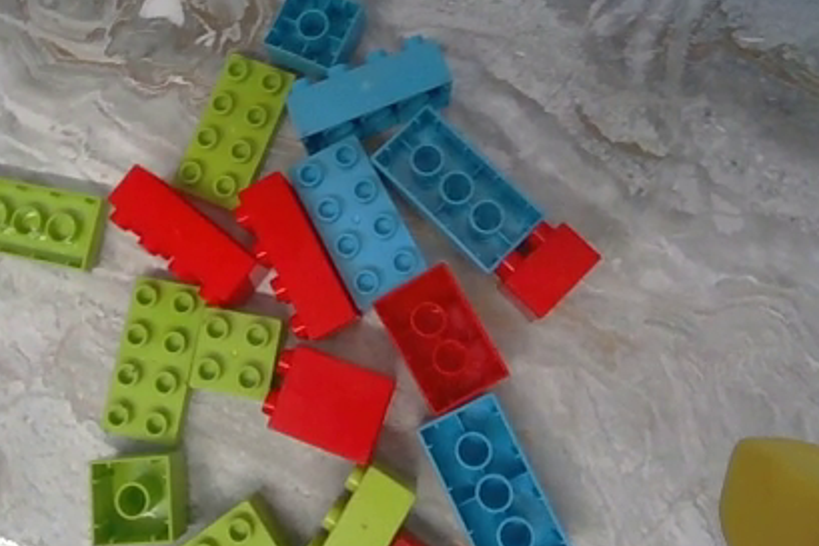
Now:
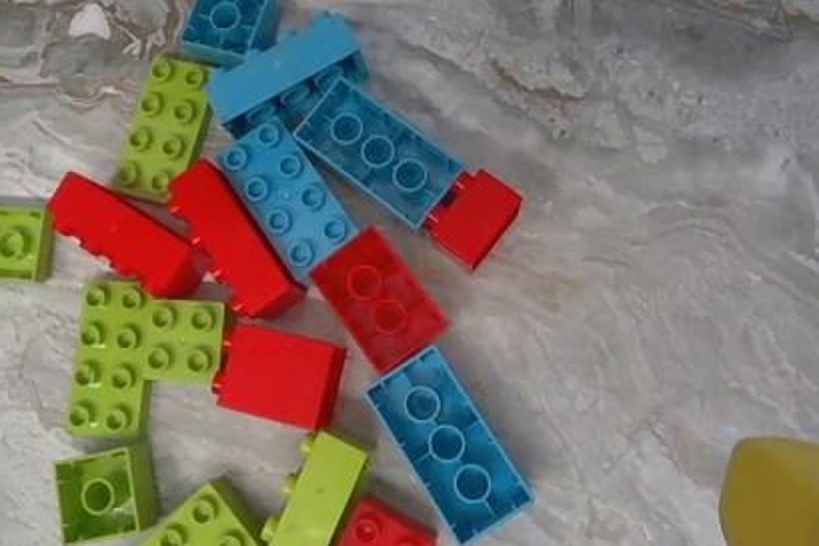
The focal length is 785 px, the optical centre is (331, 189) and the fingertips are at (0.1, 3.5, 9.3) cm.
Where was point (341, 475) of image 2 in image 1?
[387, 514]
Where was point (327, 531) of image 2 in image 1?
out of view
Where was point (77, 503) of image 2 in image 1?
[109, 504]
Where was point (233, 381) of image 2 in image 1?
[286, 403]
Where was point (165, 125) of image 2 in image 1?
[235, 126]
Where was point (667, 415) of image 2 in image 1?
[711, 488]
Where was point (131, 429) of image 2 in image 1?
[170, 434]
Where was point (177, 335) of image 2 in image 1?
[229, 346]
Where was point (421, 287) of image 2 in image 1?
[486, 332]
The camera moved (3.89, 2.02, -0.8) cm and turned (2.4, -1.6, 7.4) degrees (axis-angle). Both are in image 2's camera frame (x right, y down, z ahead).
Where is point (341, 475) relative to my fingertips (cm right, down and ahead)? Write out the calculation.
Match in image 1: (387, 514)
Lens distortion: small
Without the rotation = (387, 514) rotated by (-2.4, 1.6, -7.4) degrees = (455, 543)
Shift in x = 455 - 341 = 114 px
Pixels from centre = 455 - 331 = 124 px
Depth = (focal length * move right - pixels from centre * move ahead) / shift = (785 * 3.89 - 124 * (-0.8)) / 114 = (3053.65 - (-99.2)) / 114 = 3152.85 / 114 = 27.7 cm
Right of the camera ~ 0.4 cm
Down from the camera ~ 10.2 cm
Offset = (right, down, depth) - fingertips = (0.4, 10.2, 27.7) - (0.1, 3.5, 9.3) = (0.3, 6.7, 18.4) cm
If I closed now, would that point be between the fingertips? no
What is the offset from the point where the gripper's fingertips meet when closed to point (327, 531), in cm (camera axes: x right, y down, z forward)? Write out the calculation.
Match in image 1: out of view, so can't triangulate
Depth ~ 27.0 cm
Right of the camera = (x - centre x) * depth / focal length = (327 - 331) * 27.0 / 785 = -0.1 cm
Down from the camera = (y - centre y) * depth / focal length = (531 - 189) * 27.0 / 785 = 11.8 cm
Offset = (right, down, depth) - fingertips = (-0.1, 11.8, 27.0) - (0.1, 3.5, 9.3) = (-0.2, 8.3, 17.7) cm
If I closed now, would that point be between the fingertips? no
